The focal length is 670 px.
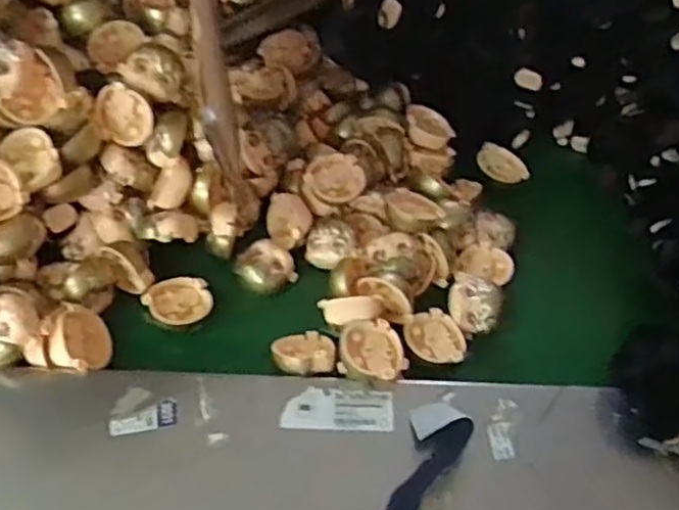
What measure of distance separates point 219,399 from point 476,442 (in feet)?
0.60

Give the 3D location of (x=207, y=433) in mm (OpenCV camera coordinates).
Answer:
(-91, 123, 460)

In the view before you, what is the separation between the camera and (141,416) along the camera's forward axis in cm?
46.6

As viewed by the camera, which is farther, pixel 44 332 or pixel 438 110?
pixel 438 110

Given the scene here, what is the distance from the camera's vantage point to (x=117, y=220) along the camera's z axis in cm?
55.9

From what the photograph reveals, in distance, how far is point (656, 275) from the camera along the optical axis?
55.2cm

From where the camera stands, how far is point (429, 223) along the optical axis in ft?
1.80

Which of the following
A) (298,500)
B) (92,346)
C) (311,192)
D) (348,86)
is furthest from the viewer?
(348,86)

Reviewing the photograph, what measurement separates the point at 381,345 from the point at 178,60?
0.29 meters

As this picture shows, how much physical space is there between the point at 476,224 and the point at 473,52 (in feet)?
0.61

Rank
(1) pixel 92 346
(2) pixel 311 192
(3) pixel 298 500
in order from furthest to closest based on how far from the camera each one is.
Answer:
1. (2) pixel 311 192
2. (1) pixel 92 346
3. (3) pixel 298 500

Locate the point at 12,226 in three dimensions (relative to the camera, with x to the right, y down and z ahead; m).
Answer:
(-0.250, -0.022, 0.513)

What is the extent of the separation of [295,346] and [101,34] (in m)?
0.31

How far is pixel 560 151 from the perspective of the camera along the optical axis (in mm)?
706

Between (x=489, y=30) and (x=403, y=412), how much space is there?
1.278 feet

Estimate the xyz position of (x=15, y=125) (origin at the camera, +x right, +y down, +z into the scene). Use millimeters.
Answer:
(-249, -100, 517)

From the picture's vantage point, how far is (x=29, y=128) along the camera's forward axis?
1.704ft

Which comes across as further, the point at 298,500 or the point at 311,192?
the point at 311,192

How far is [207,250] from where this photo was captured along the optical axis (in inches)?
22.52

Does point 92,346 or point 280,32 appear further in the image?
point 280,32

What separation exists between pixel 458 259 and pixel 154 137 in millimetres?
280

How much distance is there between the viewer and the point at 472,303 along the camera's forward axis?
542mm

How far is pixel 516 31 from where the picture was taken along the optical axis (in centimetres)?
65.5
